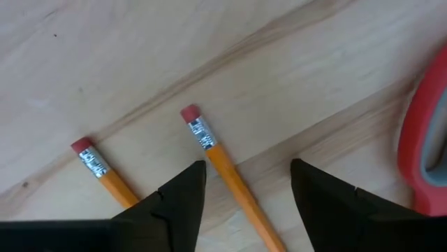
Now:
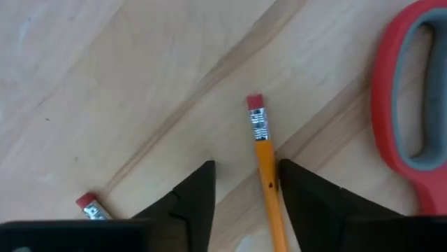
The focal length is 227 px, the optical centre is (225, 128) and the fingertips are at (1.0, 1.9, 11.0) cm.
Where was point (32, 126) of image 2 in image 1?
[34, 38]
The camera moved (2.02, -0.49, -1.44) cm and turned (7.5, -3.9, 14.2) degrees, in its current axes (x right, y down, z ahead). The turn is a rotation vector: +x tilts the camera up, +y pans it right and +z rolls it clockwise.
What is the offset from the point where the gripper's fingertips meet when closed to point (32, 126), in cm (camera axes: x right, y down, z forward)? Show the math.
Match in image 1: (34, 38)
Lens distortion: small
Without the rotation = (34, 38) rotated by (-7.5, 3.9, -14.2) degrees = (53, 117)
Shift in x = 53 - 32 = 21 px
Pixels from centre = 53 - 225 = -172 px
Depth = (focal length * move right - pixels from centre * move ahead) / shift = (227 * 2.02 - (-172) * (-1.44)) / 21 = (458.54 - 247.68) / 21 = 210.86 / 21 = 10.0 cm
Right of the camera = (x - centre x) * depth / focal length = (32 - 225) * 10.0 / 227 = -8.5 cm
Down from the camera = (y - centre y) * depth / focal length = (126 - 128) * 10.0 / 227 = -0.1 cm
From the fingertips = (right, down, depth) - fingertips = (-8.5, -0.1, 10.0) - (1.0, 1.9, 11.0) = (-9.5, -2.0, -1.0) cm
If I closed now, would that point be between the fingertips? no
